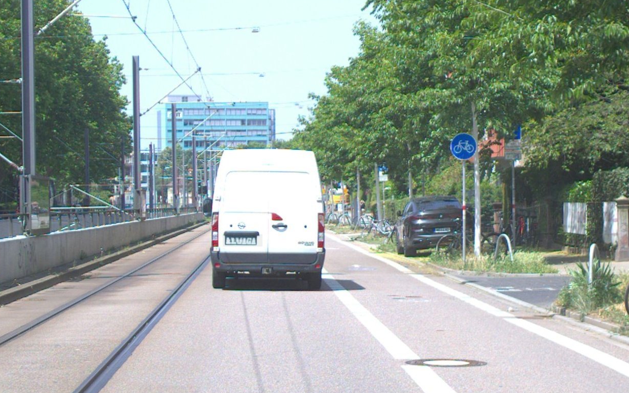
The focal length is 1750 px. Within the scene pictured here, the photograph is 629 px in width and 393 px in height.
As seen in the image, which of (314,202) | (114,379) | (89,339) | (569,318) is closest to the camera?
(114,379)

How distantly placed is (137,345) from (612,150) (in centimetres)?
2469

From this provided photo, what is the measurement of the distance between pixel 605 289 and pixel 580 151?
853 inches

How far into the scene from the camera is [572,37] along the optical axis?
22.1 m

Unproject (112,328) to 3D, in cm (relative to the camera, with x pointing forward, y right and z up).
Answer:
(2105, -244, -158)

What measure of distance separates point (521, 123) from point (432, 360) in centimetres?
2608

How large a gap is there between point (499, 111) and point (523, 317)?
51.5 ft

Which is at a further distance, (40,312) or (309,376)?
(40,312)

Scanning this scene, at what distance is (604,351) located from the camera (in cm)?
1823

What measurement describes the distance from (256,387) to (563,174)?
36.9 meters

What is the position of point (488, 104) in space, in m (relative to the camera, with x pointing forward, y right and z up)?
(40.59, 4.03, 2.10)

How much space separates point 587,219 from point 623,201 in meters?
4.76

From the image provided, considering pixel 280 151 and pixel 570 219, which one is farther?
pixel 570 219

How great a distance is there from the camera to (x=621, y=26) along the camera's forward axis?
21.9 m

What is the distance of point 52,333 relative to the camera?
20195 millimetres

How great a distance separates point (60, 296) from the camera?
2869cm

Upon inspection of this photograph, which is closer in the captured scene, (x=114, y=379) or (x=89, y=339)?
(x=114, y=379)

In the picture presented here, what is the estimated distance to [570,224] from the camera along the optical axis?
162 feet

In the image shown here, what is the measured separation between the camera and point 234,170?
99.0 ft

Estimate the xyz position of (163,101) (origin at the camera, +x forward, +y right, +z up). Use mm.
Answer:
(66788, -5777, 3590)

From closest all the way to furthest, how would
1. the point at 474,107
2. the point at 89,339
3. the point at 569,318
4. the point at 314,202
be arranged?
the point at 89,339 < the point at 569,318 < the point at 314,202 < the point at 474,107

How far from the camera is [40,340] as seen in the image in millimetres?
19551

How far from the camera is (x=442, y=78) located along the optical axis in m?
41.7
